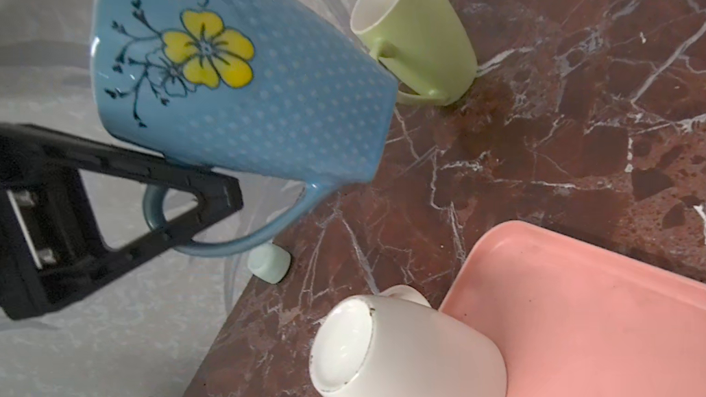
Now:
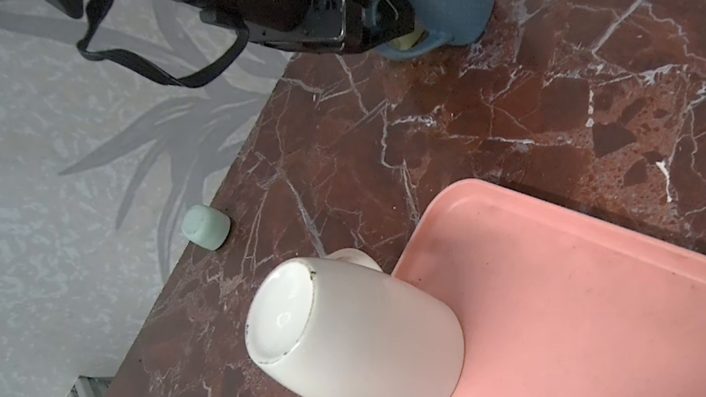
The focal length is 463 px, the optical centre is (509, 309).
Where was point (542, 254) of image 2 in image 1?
[582, 293]
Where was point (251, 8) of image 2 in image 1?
moved
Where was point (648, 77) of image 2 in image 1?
[686, 125]
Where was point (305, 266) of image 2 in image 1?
[365, 303]
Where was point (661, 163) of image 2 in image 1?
[698, 207]
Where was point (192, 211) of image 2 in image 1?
[257, 247]
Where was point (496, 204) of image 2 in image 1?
[539, 244]
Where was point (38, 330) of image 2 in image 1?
[117, 354]
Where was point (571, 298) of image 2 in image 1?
[611, 335]
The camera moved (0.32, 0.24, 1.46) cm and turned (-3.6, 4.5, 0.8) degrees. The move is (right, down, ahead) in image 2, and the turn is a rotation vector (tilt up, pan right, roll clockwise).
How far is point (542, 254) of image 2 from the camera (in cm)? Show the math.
Match in image 1: (582, 293)
Lens distortion: small
Corrected for the turn = (582, 293) rotated by (3.6, -4.5, -0.8) degrees = (545, 263)
Disparity in y = 263 − 254 = 9 px, too small to triangulate
Estimated depth ≈ 28.7 cm
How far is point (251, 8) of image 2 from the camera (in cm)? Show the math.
Match in image 1: it moved, so can't triangulate
Estimated depth ≈ 24.3 cm
